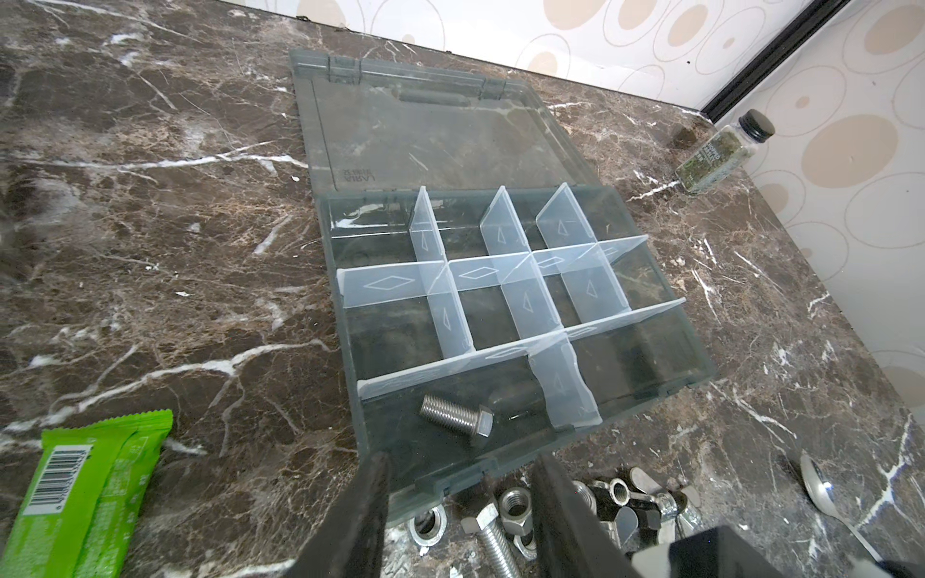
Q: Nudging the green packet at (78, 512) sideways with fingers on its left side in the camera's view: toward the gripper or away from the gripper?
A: toward the gripper
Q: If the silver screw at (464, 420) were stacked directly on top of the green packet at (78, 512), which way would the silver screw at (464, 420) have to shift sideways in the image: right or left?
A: left
